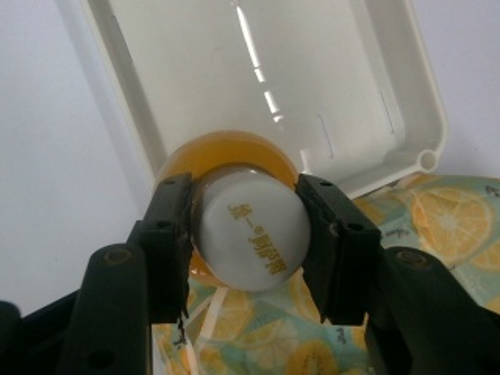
Tell me how far into the scene the white bottle cap sits, measured from the camera. 86 mm
Is the white bottle cap's width under 20 mm? Reply YES or NO. NO
How far does the camera sit from the white tray? 246 mm
